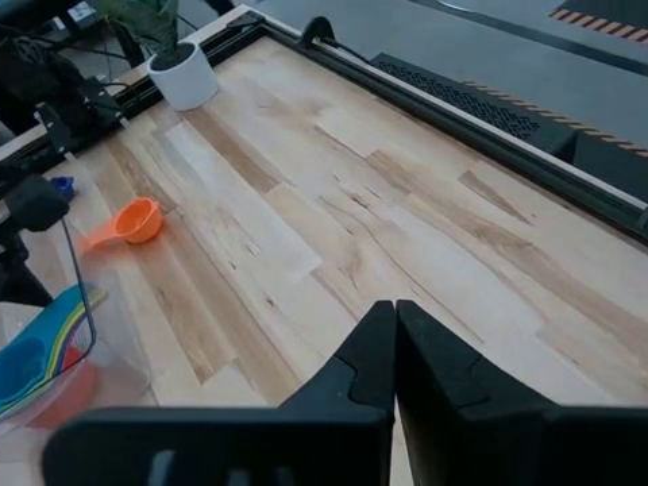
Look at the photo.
**Identify whichever of the orange cup at column 131, row 223 and the white plant pot at column 182, row 74 lies farther from the camera.**
That would be the white plant pot.

**Tell me how far into the scene the spot at pixel column 57, row 289 sits, measured from the camera. Measure in mm.**
Close to 596 mm.

**Tell me the distance from the viewpoint to the spot at pixel column 547, row 80. Measure in mm.**
It's 2033 mm away.

**What's the camera depth reading for the spot at pixel column 396, row 238? Measure in mm.**
485 mm or so.

**the depth at the spot at pixel column 404, row 35? Measure in mm.**
The spot at pixel column 404, row 35 sits about 2631 mm away.

**Compute the depth of the spot at pixel column 216, row 247 in camera coordinates. Measure in mm.**
The camera is 558 mm from the spot at pixel column 216, row 247.

**How far is the white plant pot at column 182, row 74 away from the spot at pixel column 396, row 238? Measure in mm.**
approx 484 mm

